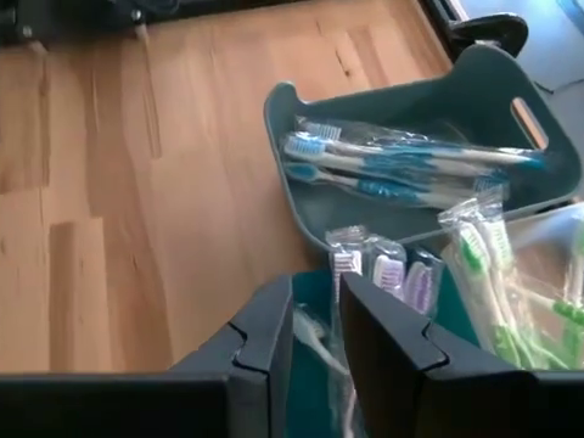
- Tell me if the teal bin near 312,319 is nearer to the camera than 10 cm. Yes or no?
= no
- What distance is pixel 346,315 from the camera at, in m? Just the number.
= 0.097
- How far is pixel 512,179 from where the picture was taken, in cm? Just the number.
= 30.0
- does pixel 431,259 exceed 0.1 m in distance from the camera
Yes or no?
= yes
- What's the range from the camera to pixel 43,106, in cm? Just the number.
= 37.2
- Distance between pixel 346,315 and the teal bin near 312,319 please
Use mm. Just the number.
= 177
